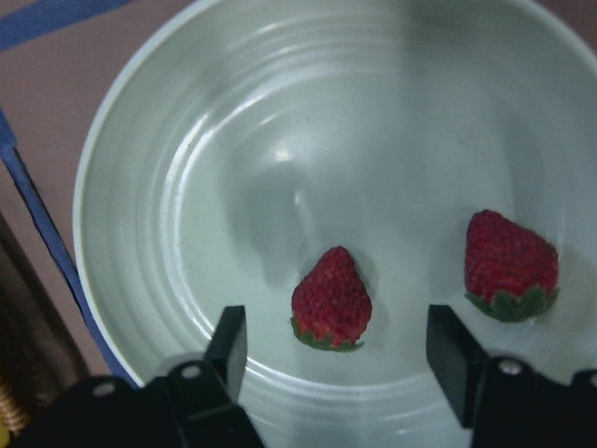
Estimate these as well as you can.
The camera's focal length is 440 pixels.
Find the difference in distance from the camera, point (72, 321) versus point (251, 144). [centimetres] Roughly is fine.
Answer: 4cm
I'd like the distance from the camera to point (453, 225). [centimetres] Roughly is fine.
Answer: 17cm
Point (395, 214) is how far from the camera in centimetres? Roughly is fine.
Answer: 17cm
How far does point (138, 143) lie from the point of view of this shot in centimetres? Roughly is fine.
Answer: 15cm
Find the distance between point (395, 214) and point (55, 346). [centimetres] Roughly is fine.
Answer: 17cm
